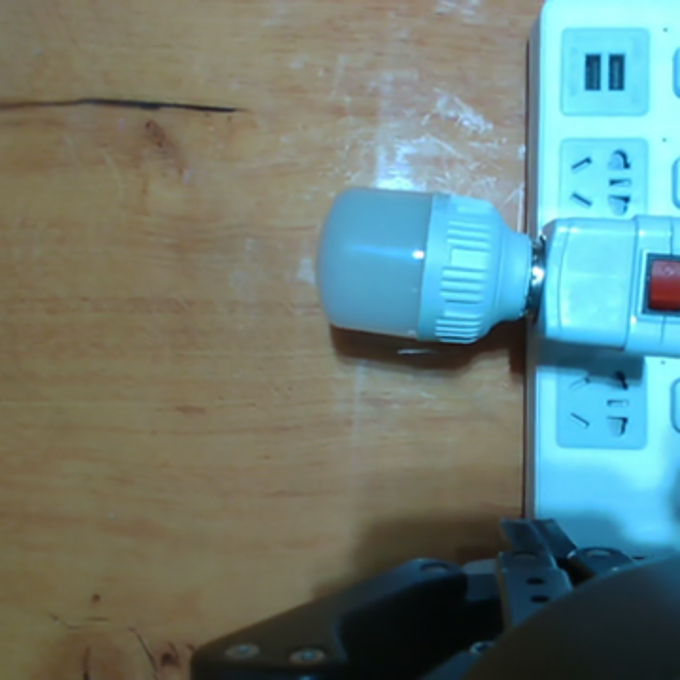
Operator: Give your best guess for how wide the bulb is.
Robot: I'd put it at 0.047 m.
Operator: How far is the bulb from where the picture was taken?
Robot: Somewhere near 0.266 m.
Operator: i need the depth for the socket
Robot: Its depth is about 0.324 m.
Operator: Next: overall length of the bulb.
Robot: It comes to about 0.073 m.
